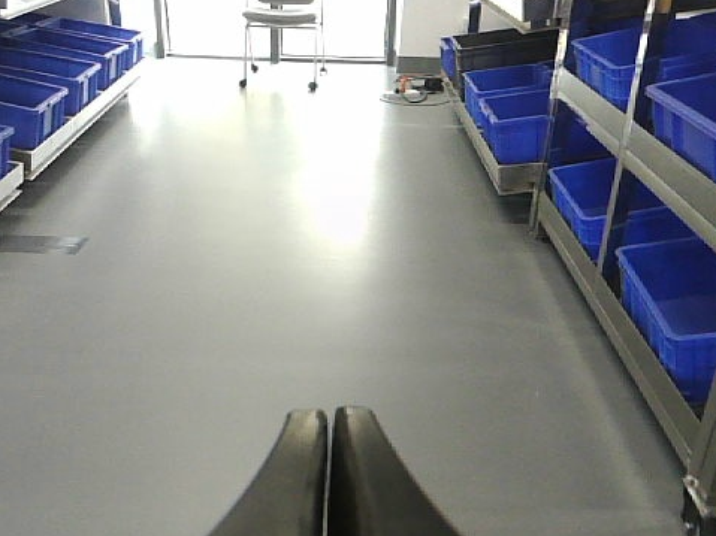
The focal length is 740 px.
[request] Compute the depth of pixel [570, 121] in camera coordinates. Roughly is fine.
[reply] 97 in.
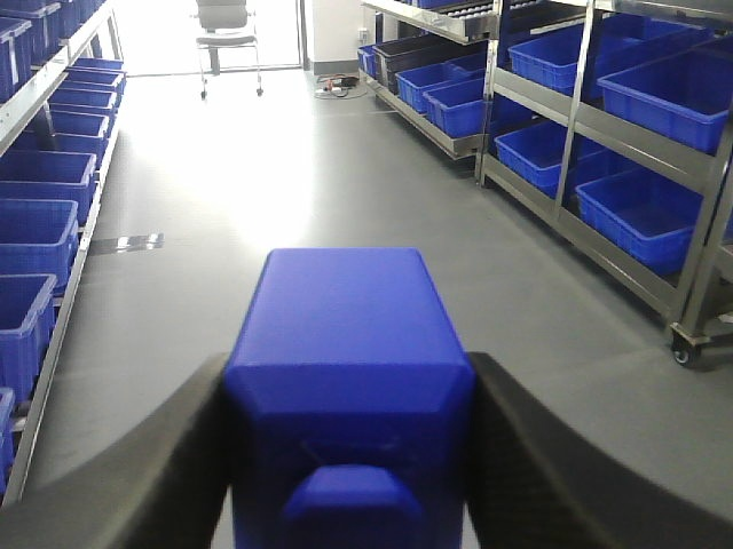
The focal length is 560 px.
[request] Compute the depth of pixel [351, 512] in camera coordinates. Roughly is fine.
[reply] 3 in.
